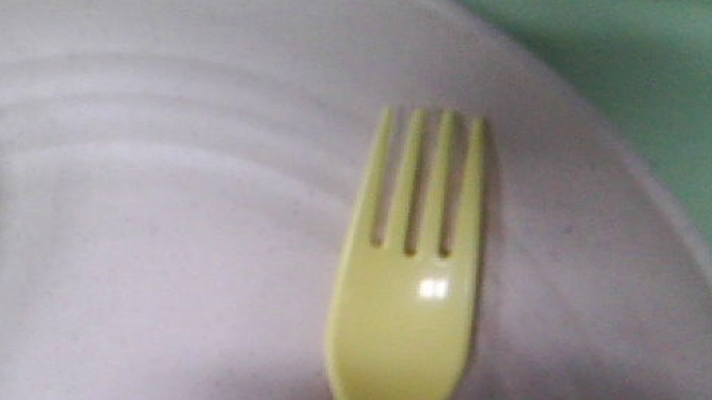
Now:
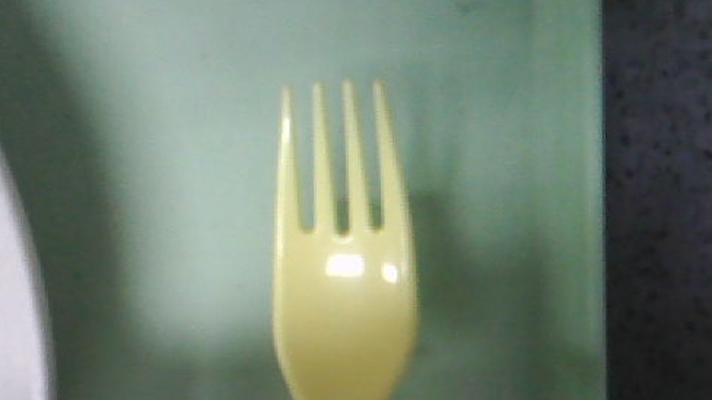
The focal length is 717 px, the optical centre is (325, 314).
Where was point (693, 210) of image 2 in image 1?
out of view
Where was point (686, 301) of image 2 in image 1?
out of view
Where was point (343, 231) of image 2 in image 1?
moved
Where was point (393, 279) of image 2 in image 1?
moved
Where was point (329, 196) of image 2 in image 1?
moved
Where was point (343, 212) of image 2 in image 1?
moved
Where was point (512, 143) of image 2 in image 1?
out of view
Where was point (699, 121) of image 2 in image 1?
out of view
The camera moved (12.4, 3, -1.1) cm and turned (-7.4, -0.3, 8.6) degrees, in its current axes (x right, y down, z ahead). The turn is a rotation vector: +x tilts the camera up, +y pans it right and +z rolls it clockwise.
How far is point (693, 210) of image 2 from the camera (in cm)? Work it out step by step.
In image 1: out of view, so can't triangulate
Depth ≈ 14.1 cm
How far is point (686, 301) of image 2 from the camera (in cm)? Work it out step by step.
In image 1: out of view, so can't triangulate
Depth ≈ 14.3 cm
